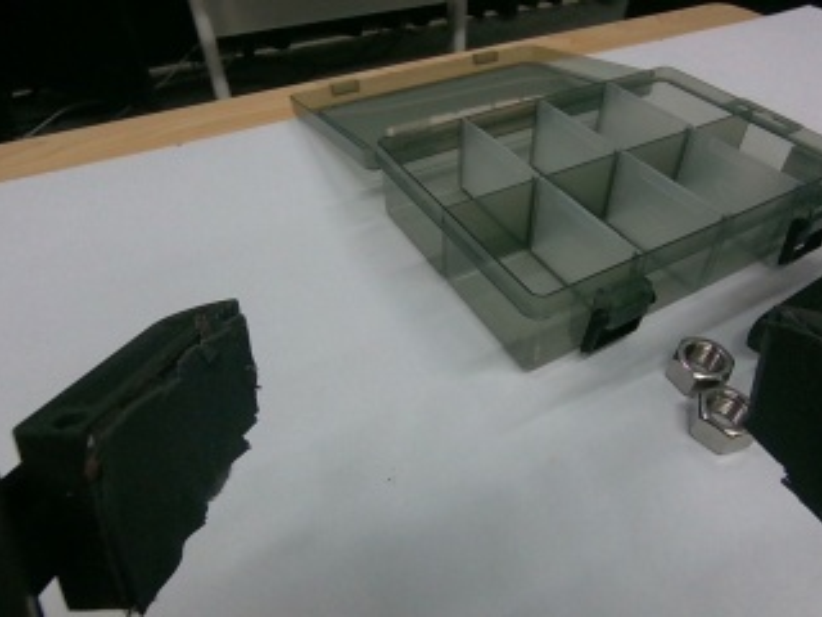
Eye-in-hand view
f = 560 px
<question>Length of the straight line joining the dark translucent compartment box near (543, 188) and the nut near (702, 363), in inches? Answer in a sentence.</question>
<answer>The distance separating the dark translucent compartment box near (543, 188) and the nut near (702, 363) is roughly 4 in.</answer>
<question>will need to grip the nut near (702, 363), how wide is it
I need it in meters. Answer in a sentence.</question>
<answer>The span of the nut near (702, 363) from edge to edge is 0.02 m.</answer>
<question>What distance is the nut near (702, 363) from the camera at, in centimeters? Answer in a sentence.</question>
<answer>The nut near (702, 363) sits 21 cm from the camera.</answer>
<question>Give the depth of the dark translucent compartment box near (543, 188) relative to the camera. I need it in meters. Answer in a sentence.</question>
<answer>The dark translucent compartment box near (543, 188) lies at roughly 0.24 m from the camera.</answer>
